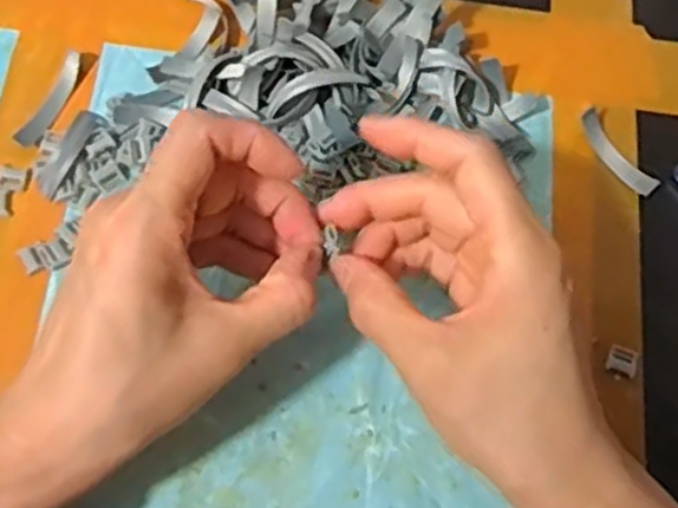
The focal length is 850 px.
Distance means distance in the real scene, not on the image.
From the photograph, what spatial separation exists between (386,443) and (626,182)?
164 millimetres

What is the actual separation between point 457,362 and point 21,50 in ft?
0.88

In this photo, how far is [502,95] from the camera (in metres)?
0.41

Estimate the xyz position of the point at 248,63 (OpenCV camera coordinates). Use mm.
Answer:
(-42, -88, 391)

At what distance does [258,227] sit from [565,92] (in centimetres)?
18.0

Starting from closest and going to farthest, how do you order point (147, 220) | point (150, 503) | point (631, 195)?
point (147, 220), point (150, 503), point (631, 195)

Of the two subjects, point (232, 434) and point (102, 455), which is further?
point (232, 434)

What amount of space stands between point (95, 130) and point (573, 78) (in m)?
0.23

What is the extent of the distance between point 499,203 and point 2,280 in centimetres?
22.2

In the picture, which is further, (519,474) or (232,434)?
(232,434)

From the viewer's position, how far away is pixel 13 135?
39.3cm

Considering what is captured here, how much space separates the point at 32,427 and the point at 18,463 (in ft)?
0.04

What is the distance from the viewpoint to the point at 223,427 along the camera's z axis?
357 mm

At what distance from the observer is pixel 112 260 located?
0.907ft

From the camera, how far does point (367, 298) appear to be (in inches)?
12.01

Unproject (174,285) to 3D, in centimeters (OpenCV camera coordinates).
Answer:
(-5.4, 1.0, 28.3)

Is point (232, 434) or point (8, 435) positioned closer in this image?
point (8, 435)

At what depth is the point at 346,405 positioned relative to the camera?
0.36 m

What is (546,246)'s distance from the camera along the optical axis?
283 millimetres

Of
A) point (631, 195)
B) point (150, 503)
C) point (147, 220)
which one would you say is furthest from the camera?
point (631, 195)

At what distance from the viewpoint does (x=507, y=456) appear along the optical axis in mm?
284

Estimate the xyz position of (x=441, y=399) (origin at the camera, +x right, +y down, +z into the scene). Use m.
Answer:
(0.034, 0.049, 0.286)

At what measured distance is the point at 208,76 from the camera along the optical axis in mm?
397
